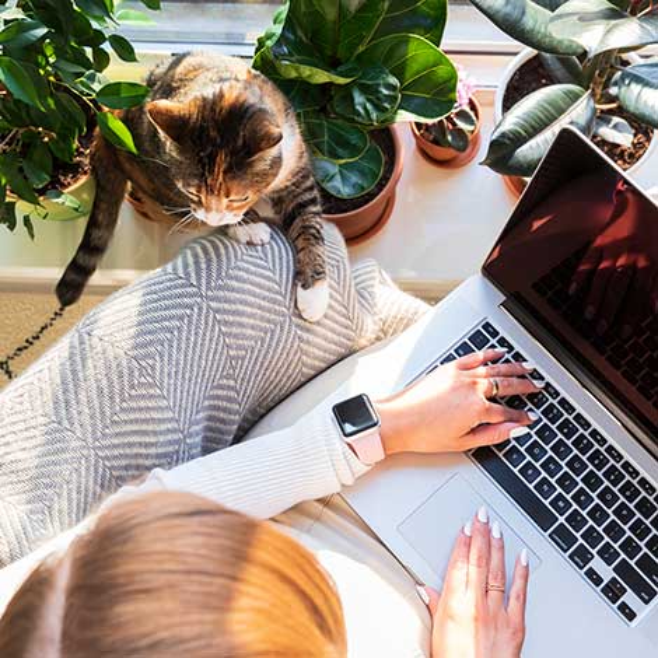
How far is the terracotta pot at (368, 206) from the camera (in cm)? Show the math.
Edge pixels: (398, 134), (325, 219)
True size ≈ 17.1 cm
Size in the image = √((398 − 325)² + (219 − 134)²) = 112 px
Focal length ≈ 840 px
Distance from the camera = focal length × true size ÷ size in the image = 840 × 17.1 ÷ 112 = 128.3 cm
